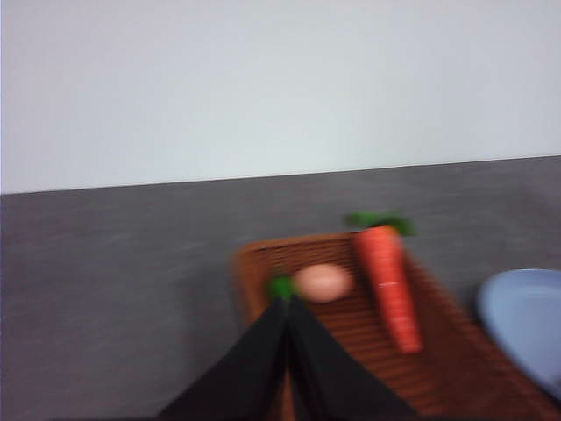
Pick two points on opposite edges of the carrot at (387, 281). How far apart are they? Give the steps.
Physical span: about 13.6 cm
Endpoints: (374, 227), (405, 352)
Apparent span = sqrt((405 - 374)^2 + (352 - 227)^2) = 129 px
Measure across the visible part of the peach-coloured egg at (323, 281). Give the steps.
Physical span: about 4.2 cm
Endpoints: (321, 264), (326, 302)
Apparent span = sqrt((326 - 321)^2 + (302 - 264)^2) = 38 px
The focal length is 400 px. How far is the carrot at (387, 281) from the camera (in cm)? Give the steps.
Distance from the camera = focal length * physical span / apparent span = 400 * 13.6 / 129 = 42.2 cm
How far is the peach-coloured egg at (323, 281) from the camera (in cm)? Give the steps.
Distance from the camera = focal length * physical span / apparent span = 400 * 4.2 / 38 = 44.2 cm
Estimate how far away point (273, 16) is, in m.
0.64
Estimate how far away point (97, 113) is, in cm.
63.5
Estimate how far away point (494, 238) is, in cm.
61.6
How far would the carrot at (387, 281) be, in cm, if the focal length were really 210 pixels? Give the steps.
Distance from the camera = focal length * physical span / apparent span = 210 * 13.6 / 129 = 22.1 cm
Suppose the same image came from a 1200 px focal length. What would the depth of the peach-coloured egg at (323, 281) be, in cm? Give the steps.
Distance from the camera = focal length * physical span / apparent span = 1200 * 4.2 / 38 = 132.6 cm
